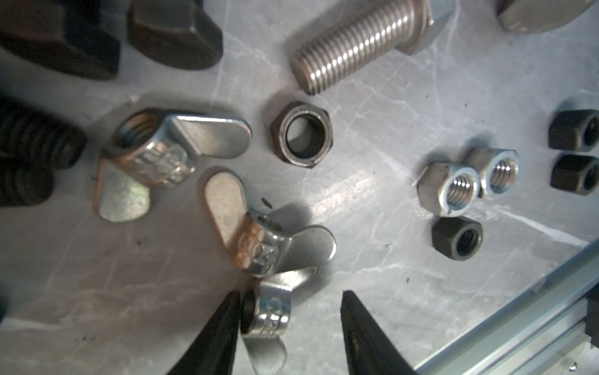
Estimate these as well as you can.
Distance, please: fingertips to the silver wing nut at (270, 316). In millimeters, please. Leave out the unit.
13
